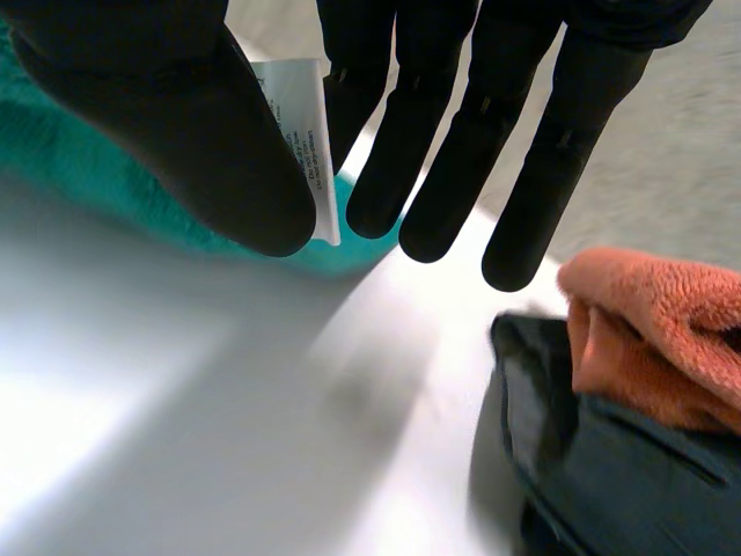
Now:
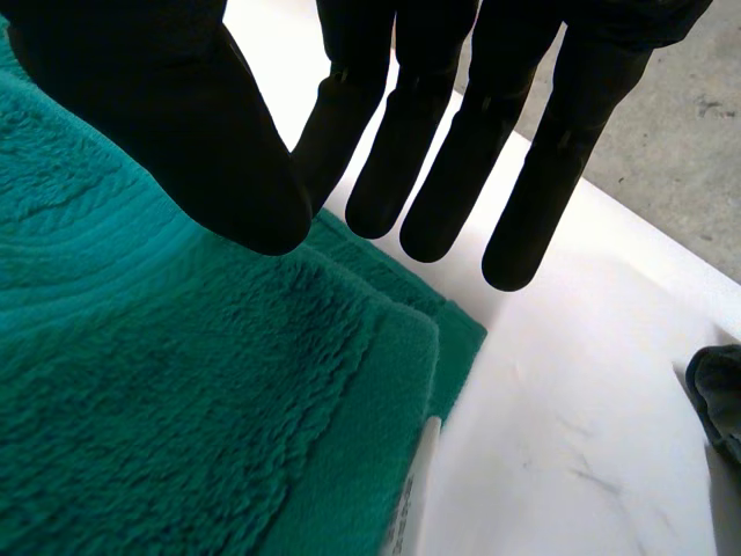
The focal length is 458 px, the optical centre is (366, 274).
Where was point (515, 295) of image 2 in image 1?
[383, 289]
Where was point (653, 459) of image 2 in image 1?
[455, 375]
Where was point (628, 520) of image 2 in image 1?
[431, 402]
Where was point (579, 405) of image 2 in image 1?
[414, 349]
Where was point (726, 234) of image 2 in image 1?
[558, 236]
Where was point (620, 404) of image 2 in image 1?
[441, 349]
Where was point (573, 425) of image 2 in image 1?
[408, 359]
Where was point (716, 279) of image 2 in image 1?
[549, 269]
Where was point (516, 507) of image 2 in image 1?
[368, 394]
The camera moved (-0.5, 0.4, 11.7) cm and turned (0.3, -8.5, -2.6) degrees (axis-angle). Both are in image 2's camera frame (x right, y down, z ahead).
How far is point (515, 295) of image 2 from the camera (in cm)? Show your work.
In image 1: (383, 289)
Lens distortion: small
With the camera's turn undone = (383, 289) rotated by (-0.3, 8.5, 2.6) degrees = (451, 294)
Shift in x = 451 − 515 = -64 px
Pixels from centre = 451 − 366 = 85 px
Depth = (focal length × move right − pixels from centre × move ahead) / shift = (458 × (-0.5) − 85 × 11.7) / (-64) = (-229 − 994.5) / (-64) = -1223.5 / (-64) = 19.1 cm
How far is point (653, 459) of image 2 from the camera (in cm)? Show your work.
In image 1: (455, 375)
Lens distortion: small
With the camera's turn undone = (455, 375) rotated by (-0.3, 8.5, 2.6) degrees = (523, 387)
Shift in x = 523 − 653 = -130 px
Pixels from centre = 523 − 366 = 157 px
Depth = (focal length × move right − pixels from centre × move ahead) / shift = (458 × (-0.5) − 157 × 11.7) / (-130) = (-229 − 1836.9) / (-130) = -2065.9 / (-130) = 15.9 cm
